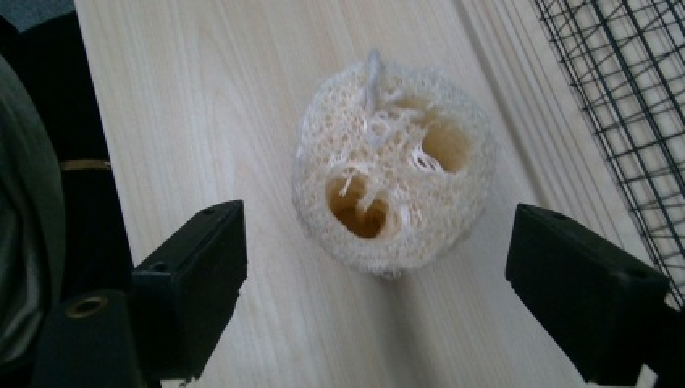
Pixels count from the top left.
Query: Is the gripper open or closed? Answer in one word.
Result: Open
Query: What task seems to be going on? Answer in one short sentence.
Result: The gripper seems to be getting ready to pick up the loofah.
Query: Quick one: how much further out is the spot at pixel (x=83, y=94) than the loofah at (x=393, y=193)? In centimeters, please.
Result: 20.8 cm
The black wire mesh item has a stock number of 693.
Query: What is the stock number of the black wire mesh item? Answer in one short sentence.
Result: Its stock number is 693.
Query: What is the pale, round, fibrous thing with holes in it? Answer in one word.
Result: Loofah
Query: Please verify whether the lens is less than 30 cm from the spot at pixel (x=330, y=49). Yes or no?
Result: Yes
